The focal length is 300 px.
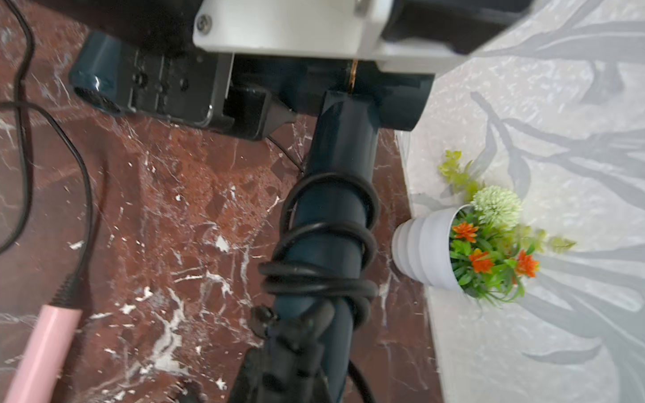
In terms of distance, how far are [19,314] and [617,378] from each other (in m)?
0.69

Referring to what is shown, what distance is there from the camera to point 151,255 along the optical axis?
0.32 m

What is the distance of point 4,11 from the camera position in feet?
0.83

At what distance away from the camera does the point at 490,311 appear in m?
0.55

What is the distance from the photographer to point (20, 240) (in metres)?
0.25

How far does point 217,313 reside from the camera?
1.187 feet

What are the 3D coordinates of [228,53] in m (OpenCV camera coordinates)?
(-0.034, -0.050, 0.102)

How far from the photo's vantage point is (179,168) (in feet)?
1.14

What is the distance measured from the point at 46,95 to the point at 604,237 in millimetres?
673

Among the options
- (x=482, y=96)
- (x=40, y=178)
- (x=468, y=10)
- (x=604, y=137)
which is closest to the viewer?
(x=468, y=10)

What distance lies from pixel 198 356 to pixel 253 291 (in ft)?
0.31

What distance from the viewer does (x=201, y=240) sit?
35.8 cm

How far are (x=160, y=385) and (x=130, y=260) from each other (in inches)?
5.33

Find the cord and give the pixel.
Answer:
(321,282)

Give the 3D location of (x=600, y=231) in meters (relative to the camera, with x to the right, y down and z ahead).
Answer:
(0.341, 0.033, 0.435)

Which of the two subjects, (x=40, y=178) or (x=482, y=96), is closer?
(x=40, y=178)

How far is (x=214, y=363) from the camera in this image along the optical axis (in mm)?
355

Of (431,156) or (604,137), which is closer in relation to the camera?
(604,137)
